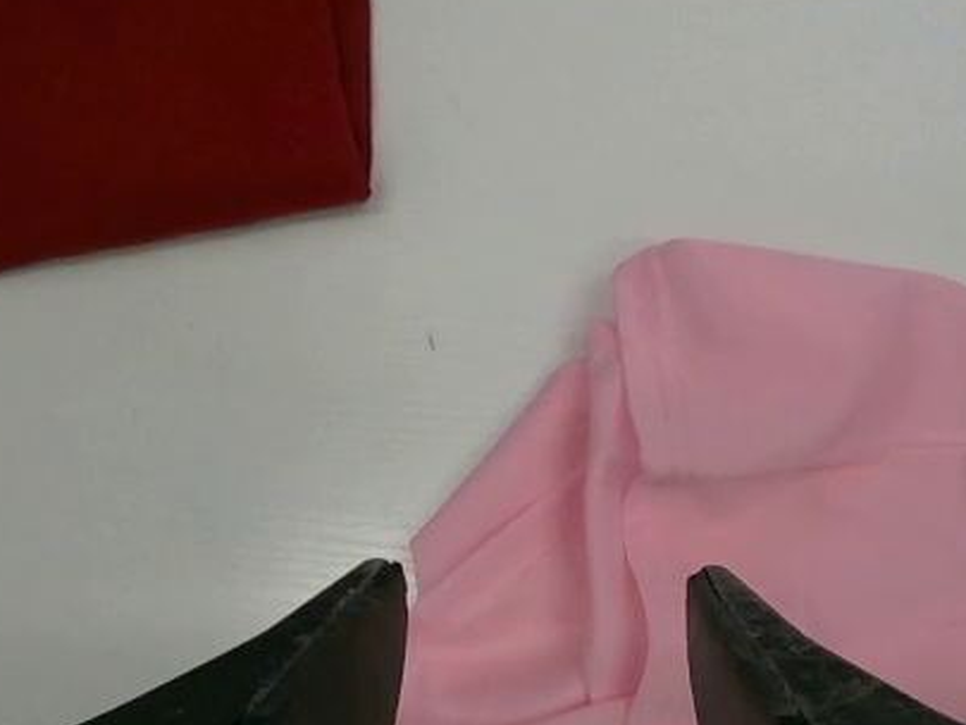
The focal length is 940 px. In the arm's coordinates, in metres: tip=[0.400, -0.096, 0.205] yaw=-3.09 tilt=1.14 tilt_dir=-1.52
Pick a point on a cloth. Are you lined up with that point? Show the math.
Cloth: pixel (58, 72)
Where the gripper would land if it went straight down: (574, 655)
Error right in the image ~ -0.195 m
Error up in the image ~ 0.219 m
Image right, in the arm's axes = (cos(yaw), sin(yaw)) = (cos(-3.09), sin(-3.09)) = (-0.999, -0.052)
Image up, in the arm's axes = (-sin(yaw), cos(yaw)) = (0.052, -0.999)
Move = error right * image right + error up * image up = -0.195 * (-0.999, -0.052) + 0.219 * (0.052, -0.999) = (0.206, -0.209) m
Goal = tip + move = (0.400, -0.096) + (0.206, -0.209) = (0.606, -0.305) m
Distance to move = sqrt(0.206**2 + (-0.209)**2) = 0.293 m
Lined up (within 0.02 m)? 0.293 >= 0.02, so no
